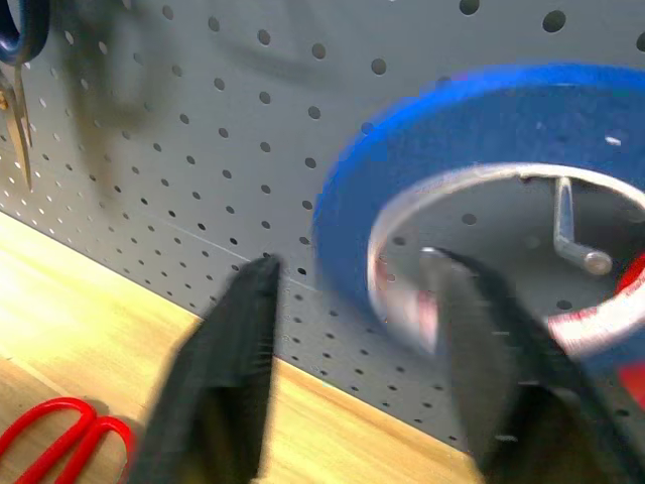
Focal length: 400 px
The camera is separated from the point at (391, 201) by 5.6 inches.
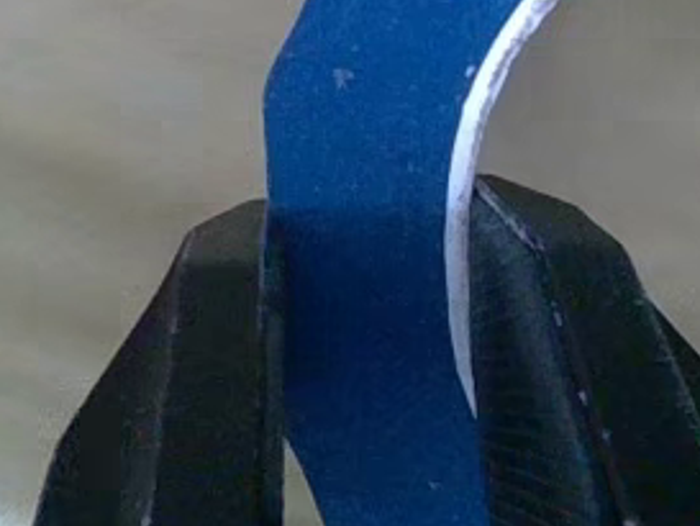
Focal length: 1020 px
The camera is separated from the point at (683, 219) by 4.9 inches.
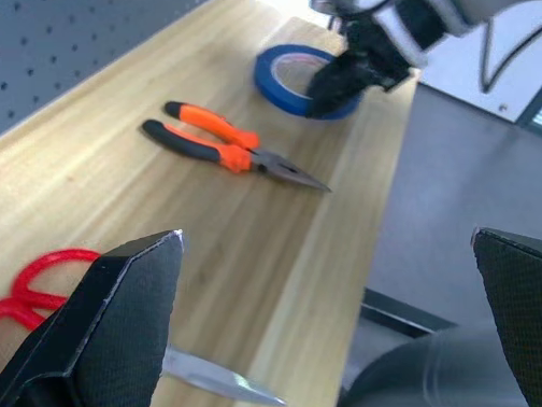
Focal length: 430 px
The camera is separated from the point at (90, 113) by 14.4 inches.
